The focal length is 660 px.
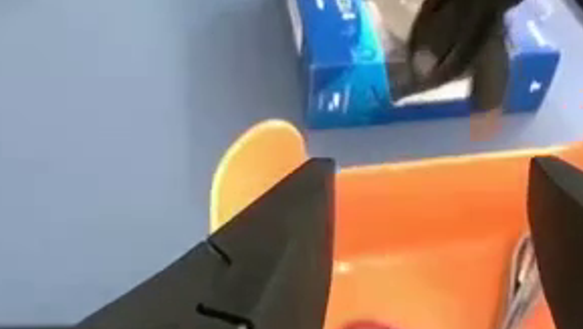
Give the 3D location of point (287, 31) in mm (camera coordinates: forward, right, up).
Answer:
(532, -3, 109)

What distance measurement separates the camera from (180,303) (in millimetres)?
65

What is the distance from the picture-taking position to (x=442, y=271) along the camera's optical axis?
0.397 meters

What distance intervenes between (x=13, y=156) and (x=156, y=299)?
41.4 centimetres

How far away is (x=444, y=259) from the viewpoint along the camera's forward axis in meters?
0.402

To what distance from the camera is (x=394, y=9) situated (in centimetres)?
47.6

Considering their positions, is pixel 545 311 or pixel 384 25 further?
pixel 384 25

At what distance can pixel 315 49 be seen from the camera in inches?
17.01

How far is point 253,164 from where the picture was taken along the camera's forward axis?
1.036ft

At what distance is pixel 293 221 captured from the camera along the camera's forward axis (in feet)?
0.269

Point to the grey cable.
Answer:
(511, 325)

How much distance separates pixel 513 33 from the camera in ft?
1.489

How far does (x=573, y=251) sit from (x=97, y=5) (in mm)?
515

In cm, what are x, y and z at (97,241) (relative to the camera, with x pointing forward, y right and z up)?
(41.0, -11.1, -4.3)

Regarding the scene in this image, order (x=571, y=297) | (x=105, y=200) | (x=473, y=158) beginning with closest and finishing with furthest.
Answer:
1. (x=571, y=297)
2. (x=473, y=158)
3. (x=105, y=200)

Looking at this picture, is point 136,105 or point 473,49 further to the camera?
point 136,105

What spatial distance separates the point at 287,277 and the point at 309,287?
12 millimetres

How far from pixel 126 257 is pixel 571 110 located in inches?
13.18
